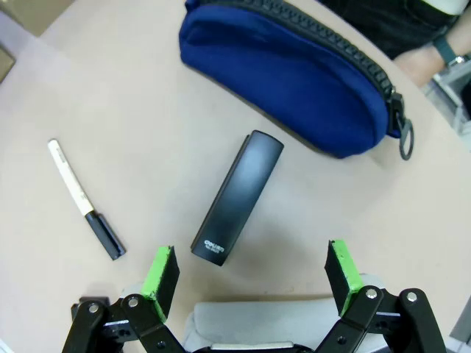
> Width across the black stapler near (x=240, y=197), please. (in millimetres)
30 mm.
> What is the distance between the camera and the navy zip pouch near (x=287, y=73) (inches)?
9 in.
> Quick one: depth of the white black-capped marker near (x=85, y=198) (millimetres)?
226 mm.
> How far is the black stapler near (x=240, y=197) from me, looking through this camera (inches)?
8 in.
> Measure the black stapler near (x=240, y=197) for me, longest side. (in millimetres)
111 mm.
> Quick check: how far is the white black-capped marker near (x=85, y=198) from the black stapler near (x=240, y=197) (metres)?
0.15 m.
